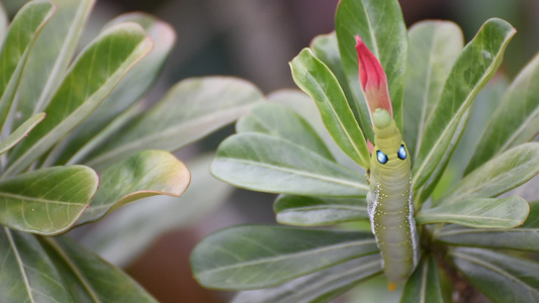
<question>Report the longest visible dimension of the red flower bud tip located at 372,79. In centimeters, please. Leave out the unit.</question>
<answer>2.7</answer>
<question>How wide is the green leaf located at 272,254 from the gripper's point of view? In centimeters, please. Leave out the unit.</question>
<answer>2.3</answer>
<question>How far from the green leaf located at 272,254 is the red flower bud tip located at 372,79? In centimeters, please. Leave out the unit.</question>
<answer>11.1</answer>
